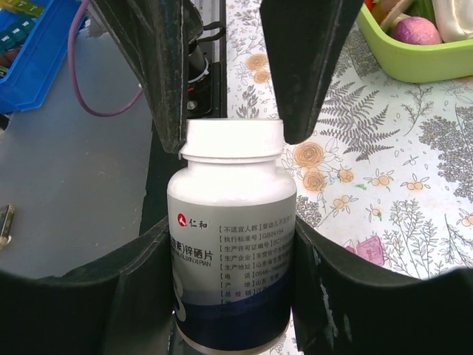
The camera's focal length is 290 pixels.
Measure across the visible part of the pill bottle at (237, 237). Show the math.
Physical size ≈ 4.5 cm
Edges: (171, 237), (293, 237)
Size in the image = 293 - 171 = 122 px
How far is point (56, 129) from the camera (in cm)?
58.0
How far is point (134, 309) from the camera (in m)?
0.078
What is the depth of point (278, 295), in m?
0.108
